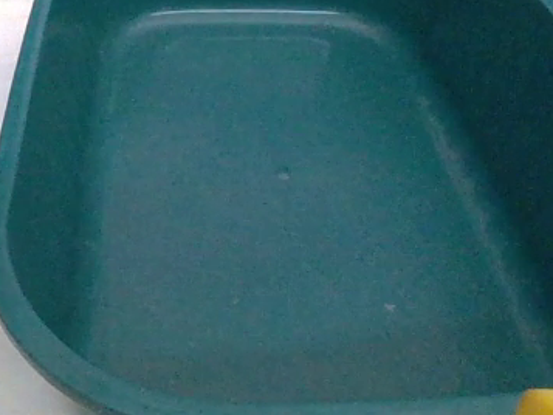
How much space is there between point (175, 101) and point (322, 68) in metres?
0.069

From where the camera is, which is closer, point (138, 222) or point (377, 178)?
point (138, 222)

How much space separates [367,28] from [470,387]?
0.585ft

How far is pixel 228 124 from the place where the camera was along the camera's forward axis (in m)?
0.243

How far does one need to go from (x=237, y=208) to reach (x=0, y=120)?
0.344 feet

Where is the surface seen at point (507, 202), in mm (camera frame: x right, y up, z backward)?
(76, 2, -214)

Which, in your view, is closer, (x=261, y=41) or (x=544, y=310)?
(x=544, y=310)

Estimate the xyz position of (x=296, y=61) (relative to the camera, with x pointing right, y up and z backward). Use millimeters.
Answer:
(8, 66, -278)

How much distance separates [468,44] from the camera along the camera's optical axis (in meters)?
0.241

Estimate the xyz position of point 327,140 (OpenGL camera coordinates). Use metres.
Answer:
(0.019, 0.026, -0.243)

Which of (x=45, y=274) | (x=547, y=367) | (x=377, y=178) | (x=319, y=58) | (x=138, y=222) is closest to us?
(x=45, y=274)

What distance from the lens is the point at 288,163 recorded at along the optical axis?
23.2 centimetres

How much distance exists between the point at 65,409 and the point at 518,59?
0.178m

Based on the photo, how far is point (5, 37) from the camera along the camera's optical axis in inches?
10.67

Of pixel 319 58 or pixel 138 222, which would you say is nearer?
pixel 138 222

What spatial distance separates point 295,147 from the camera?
23.8 centimetres

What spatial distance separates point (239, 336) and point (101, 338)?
0.131ft

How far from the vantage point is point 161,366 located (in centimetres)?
16.9

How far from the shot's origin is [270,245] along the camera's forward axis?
204 mm

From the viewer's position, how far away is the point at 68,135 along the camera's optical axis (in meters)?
0.187

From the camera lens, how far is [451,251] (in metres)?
0.212

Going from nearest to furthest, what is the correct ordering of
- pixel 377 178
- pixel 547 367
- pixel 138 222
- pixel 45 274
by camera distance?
pixel 45 274, pixel 547 367, pixel 138 222, pixel 377 178

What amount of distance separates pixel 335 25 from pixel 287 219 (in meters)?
0.127
